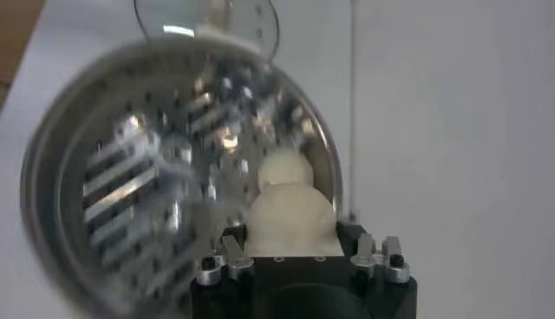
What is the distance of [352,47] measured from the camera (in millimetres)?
708

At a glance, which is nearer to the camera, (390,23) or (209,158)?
(209,158)

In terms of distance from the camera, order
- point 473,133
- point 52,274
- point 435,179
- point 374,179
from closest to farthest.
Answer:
1. point 52,274
2. point 473,133
3. point 435,179
4. point 374,179

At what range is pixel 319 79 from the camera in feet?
2.11

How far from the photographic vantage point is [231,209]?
349mm

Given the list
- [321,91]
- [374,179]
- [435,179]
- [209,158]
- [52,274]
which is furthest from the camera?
[321,91]

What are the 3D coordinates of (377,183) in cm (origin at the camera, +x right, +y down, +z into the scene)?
(19.2, 3.6, 56.1)

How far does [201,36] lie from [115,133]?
144mm

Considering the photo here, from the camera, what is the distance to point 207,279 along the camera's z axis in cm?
14.1

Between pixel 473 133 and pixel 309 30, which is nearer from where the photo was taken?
pixel 473 133

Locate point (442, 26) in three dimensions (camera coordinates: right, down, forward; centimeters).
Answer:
(27.6, -23.5, 47.9)

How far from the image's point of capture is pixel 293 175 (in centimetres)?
34.1

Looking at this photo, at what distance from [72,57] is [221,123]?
0.29 meters

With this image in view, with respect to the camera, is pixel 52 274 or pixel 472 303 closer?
pixel 52 274

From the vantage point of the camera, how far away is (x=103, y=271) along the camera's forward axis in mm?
278

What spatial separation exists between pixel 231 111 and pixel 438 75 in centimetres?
35.1

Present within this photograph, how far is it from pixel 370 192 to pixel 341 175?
265mm

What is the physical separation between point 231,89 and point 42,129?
199mm

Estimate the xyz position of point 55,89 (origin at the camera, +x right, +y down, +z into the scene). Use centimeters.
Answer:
(-34.1, -11.4, 43.0)

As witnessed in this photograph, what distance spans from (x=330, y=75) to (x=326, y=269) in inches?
22.68

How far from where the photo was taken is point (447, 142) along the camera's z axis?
17.16 inches

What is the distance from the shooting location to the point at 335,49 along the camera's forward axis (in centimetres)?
68.3

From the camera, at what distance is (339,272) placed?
152 mm
